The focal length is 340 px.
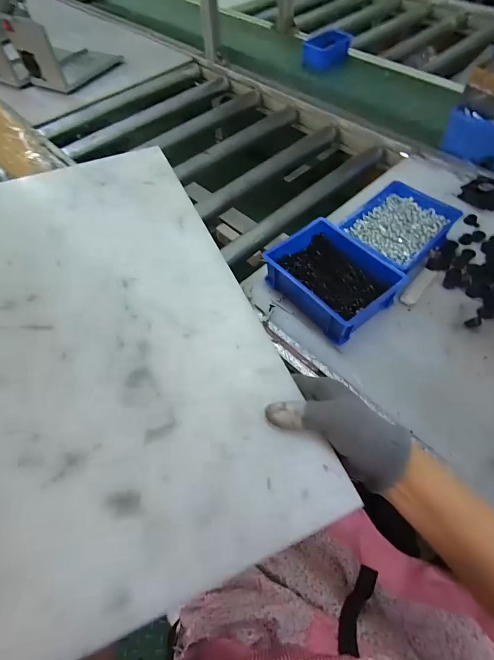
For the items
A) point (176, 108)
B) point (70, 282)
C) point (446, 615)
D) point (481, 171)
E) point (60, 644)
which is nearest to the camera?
point (60, 644)

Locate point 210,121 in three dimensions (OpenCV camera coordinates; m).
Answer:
(-0.106, -0.596, 0.981)

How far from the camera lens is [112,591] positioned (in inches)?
9.03

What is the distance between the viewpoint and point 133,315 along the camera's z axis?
0.361 meters

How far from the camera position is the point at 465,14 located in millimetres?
1226

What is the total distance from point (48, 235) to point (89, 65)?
1.026m

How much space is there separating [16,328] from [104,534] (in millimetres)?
233

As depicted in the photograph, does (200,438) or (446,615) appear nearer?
(200,438)

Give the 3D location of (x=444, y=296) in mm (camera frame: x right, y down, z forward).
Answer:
(338, -55, 576)

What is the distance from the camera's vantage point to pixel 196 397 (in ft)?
1.005

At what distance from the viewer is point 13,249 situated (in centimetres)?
42.8

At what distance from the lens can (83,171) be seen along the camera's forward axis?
20.88 inches

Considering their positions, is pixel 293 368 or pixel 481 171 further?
pixel 481 171

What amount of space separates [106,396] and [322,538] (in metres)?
0.392

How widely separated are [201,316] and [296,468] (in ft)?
0.582

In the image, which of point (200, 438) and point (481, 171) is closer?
point (200, 438)

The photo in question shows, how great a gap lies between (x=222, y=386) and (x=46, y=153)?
35.15 inches

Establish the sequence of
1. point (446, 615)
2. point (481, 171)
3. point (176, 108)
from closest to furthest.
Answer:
point (446, 615), point (481, 171), point (176, 108)

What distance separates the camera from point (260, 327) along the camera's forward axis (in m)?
0.347

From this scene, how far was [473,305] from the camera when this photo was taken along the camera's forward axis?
562 millimetres

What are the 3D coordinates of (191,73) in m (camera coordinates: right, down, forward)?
(-0.182, -0.839, 1.128)

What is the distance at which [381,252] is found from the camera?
576mm

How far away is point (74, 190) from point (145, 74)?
87.4 cm
